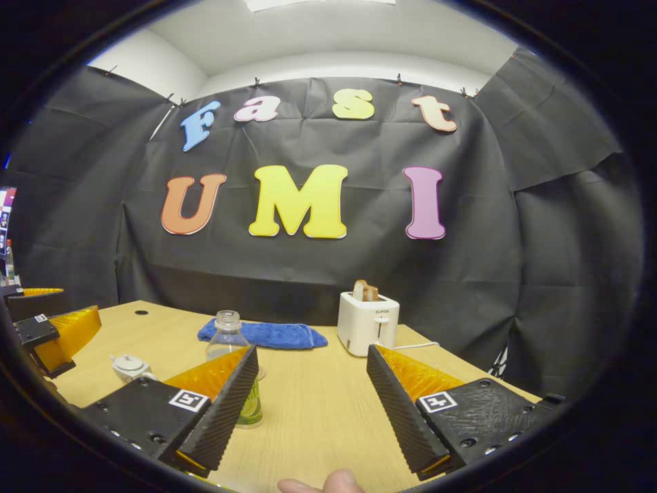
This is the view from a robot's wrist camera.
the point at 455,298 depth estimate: 66.7cm.
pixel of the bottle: 227,337
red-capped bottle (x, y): Not in the image.
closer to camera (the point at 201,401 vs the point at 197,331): The point at 201,401.
